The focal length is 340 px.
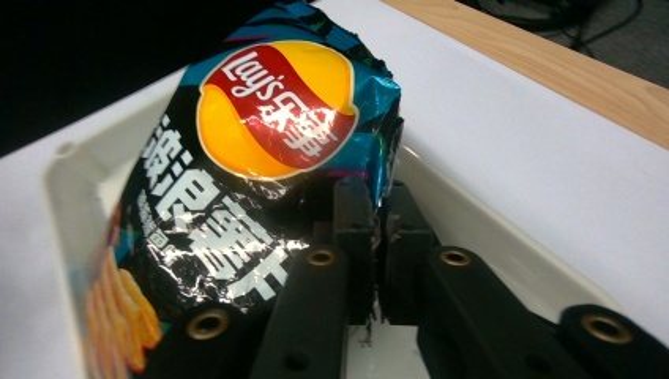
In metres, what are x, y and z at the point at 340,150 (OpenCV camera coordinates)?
(0.002, -0.012, 0.108)

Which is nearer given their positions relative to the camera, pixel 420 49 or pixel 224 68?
pixel 224 68

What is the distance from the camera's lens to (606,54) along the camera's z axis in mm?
1141

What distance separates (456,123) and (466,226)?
0.10 m

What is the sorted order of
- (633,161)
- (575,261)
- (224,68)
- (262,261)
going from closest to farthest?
(262,261), (224,68), (575,261), (633,161)

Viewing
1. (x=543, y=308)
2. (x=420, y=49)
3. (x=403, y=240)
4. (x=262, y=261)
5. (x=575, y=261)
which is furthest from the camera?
(x=420, y=49)

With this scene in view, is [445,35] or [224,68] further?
[445,35]

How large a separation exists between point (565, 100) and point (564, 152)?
5.2 centimetres

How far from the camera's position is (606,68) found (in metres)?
0.29

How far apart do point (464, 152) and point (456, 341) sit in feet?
0.67

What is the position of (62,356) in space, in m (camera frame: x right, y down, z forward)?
(-0.164, 0.101, 0.206)

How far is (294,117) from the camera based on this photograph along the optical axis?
0.369 feet

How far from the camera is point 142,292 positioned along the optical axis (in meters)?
0.11

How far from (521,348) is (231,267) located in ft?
0.26

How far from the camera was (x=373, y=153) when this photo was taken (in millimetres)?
106

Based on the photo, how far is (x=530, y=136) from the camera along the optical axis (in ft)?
0.79

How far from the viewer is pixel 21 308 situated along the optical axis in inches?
9.00

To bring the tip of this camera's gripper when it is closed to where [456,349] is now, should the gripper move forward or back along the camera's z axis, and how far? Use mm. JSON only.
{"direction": "back", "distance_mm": 55}

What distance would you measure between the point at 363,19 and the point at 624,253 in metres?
0.30

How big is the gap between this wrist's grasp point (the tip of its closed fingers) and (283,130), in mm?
36

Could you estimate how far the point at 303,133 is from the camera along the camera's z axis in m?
0.11

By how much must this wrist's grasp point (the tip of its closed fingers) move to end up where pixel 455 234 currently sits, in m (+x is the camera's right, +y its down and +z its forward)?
(0.061, 0.020, 0.086)

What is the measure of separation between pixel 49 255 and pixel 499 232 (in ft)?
0.99

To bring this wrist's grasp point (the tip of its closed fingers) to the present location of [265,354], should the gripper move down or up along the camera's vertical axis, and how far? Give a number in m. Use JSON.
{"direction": "down", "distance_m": 0.017}

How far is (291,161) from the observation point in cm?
10.9

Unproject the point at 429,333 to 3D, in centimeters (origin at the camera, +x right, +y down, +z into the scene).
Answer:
(2.0, 3.0, 7.1)

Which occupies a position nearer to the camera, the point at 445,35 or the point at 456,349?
the point at 456,349
